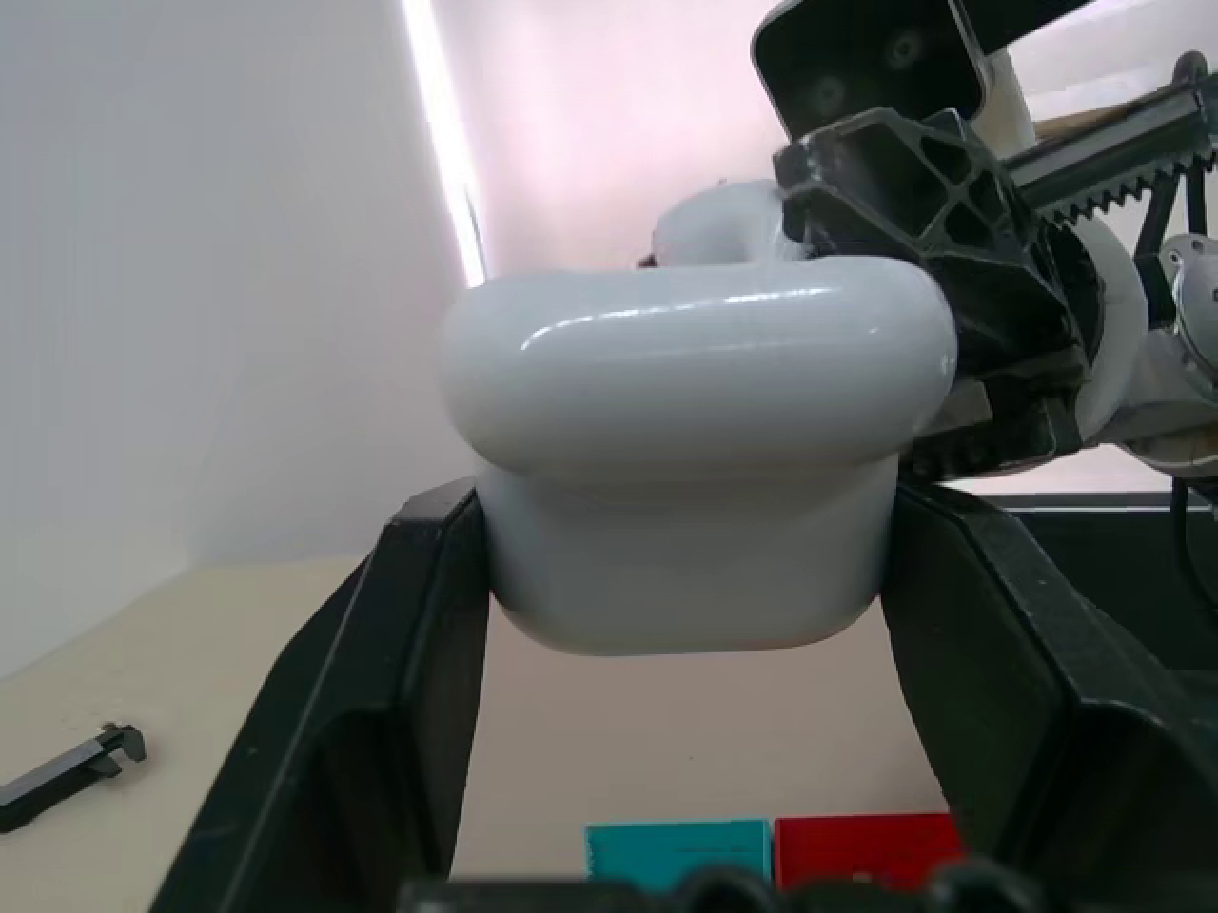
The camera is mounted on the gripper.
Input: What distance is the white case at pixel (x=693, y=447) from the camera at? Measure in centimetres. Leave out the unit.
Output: 7.1
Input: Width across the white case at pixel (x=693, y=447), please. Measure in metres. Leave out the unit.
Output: 0.045
